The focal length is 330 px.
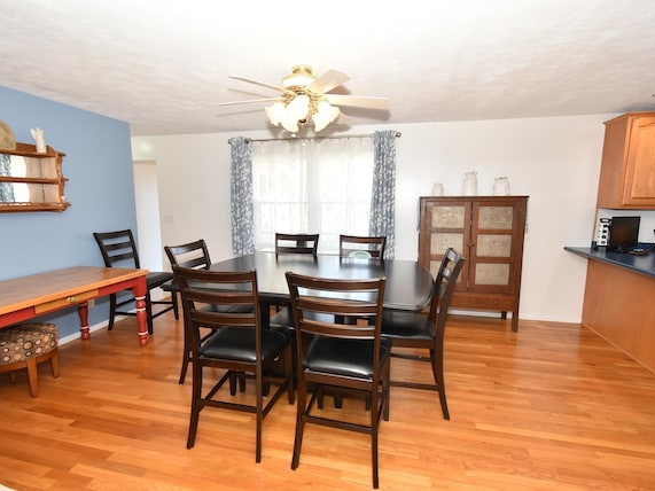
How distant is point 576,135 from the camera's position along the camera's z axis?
354 centimetres

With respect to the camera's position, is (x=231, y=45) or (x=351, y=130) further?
(x=351, y=130)

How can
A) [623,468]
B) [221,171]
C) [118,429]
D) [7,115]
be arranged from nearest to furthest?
[623,468] < [118,429] < [7,115] < [221,171]

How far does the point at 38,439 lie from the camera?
6.46ft

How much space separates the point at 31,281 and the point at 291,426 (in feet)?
7.77

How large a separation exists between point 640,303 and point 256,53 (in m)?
3.72

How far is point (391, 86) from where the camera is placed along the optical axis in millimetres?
2642

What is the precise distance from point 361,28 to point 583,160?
315cm

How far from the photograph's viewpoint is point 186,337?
2.23m

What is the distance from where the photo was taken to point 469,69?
7.50 ft

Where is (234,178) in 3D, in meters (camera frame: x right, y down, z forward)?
(-1.21, -0.87, 4.33)

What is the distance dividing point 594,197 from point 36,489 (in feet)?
16.6

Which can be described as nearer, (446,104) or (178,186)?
(446,104)

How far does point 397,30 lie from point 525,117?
2552mm

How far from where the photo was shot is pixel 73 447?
1.91m

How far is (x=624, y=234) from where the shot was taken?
3.44 m

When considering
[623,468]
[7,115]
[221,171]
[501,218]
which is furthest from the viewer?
[221,171]

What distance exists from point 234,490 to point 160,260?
4.97 m

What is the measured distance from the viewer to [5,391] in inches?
96.5

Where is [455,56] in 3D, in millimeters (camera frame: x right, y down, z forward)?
(809, -1189, 2090)

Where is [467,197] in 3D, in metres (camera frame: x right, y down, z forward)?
(1.47, -0.50, 3.49)

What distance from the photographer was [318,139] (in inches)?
162

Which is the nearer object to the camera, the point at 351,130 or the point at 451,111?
the point at 451,111
